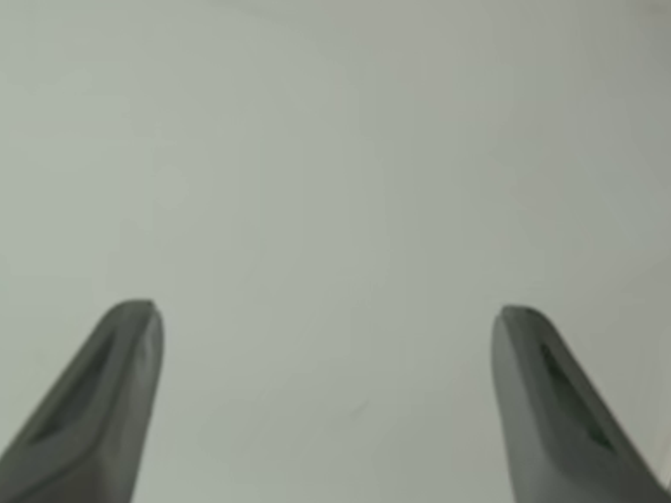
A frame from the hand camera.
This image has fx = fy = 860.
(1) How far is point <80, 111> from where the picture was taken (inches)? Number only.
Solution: 22.1
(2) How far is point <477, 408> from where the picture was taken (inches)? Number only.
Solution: 27.8
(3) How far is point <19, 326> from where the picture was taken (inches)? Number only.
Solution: 24.7
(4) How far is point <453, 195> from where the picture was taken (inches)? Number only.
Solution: 24.3
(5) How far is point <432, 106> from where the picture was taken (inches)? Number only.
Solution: 23.1
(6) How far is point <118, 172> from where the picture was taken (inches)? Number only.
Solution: 23.0
